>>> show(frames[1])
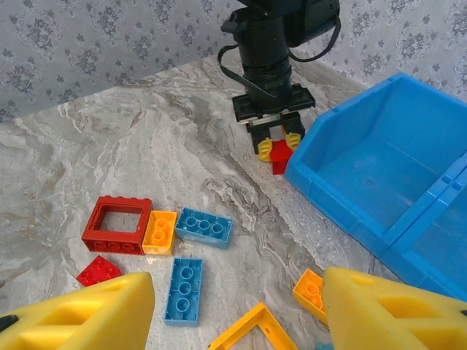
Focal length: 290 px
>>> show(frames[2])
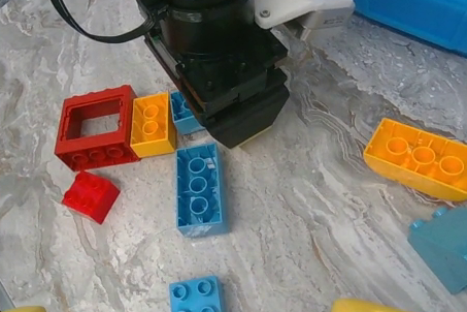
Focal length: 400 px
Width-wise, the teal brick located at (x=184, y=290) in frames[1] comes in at 31mm.
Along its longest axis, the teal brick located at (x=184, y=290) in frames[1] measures 66mm.
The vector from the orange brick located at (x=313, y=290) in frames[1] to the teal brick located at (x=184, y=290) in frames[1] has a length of 134mm.
